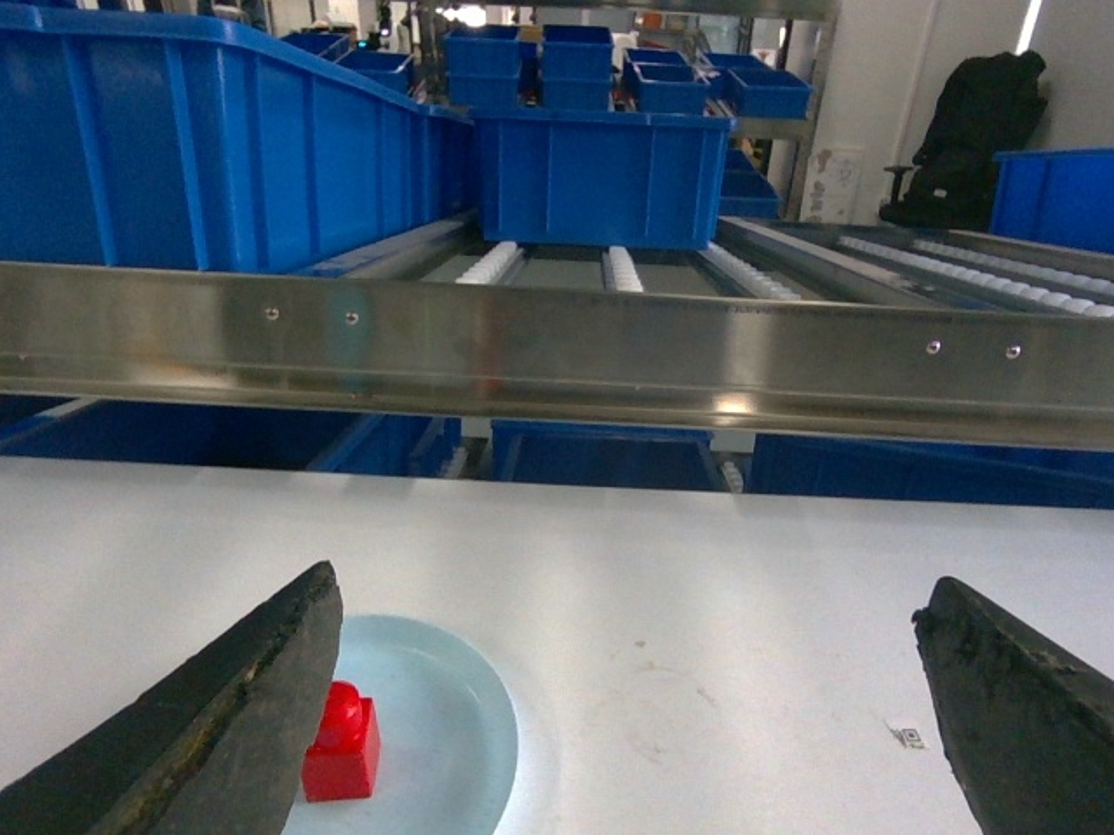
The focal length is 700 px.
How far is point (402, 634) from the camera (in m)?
0.415
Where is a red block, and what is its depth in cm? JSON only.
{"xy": [342, 747], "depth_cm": 31.6}
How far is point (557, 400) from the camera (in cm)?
51.9
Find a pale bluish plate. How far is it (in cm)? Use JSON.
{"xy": [446, 722], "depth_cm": 37.6}
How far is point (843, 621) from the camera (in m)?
0.466
